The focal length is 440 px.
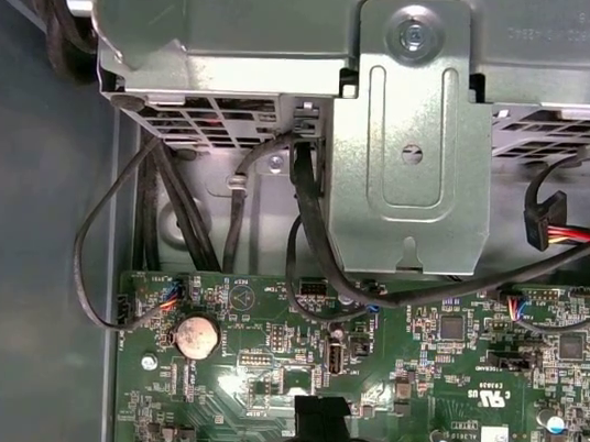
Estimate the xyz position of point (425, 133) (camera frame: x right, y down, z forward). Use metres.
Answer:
(0.039, -0.026, 0.132)

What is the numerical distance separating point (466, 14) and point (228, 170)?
0.136m

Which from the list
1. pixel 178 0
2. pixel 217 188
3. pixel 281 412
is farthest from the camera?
pixel 217 188

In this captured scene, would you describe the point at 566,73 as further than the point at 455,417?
No

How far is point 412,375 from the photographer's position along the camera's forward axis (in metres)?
0.210

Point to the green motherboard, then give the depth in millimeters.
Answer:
(265, 371), 210 millimeters

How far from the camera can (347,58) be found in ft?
0.440

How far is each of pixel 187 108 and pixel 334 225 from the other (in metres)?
0.068

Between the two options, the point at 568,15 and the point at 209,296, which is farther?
the point at 209,296

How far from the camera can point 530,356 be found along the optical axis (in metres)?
0.210

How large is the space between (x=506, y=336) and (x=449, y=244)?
0.111 m

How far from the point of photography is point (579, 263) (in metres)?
0.230

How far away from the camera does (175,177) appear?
217mm

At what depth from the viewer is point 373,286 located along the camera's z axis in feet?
0.688

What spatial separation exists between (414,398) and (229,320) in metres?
0.097

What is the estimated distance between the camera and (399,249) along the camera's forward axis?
13.1 centimetres

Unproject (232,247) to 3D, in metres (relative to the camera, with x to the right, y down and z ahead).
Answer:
(-0.032, 0.014, 0.226)

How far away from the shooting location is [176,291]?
193 mm
